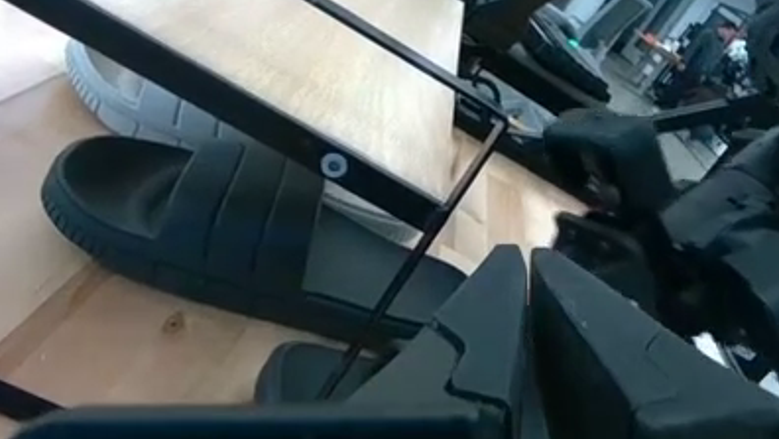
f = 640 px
Question: After a vertical flip (top swapped with bottom), which half of the image would the light grey slide at [142, 113] be in, right or left?
Answer: left

Question: When handing tools across in bottom-to-top image order, which of the light grey slide at [142, 113] or the black slide at [321, 264] passes over last?
Answer: the light grey slide

Question: If rows were numbered upward starting from the bottom edge, which of the black slide at [321, 264] or the light grey slide at [142, 113] would be in a lower-numbered row?
Answer: the black slide

Question: Suppose the light grey slide at [142, 113] leans over sideways onto the black slide at [321, 264]. Which side of the light grey slide at [142, 113] should be propped, left or right, camera's view?
Answer: right

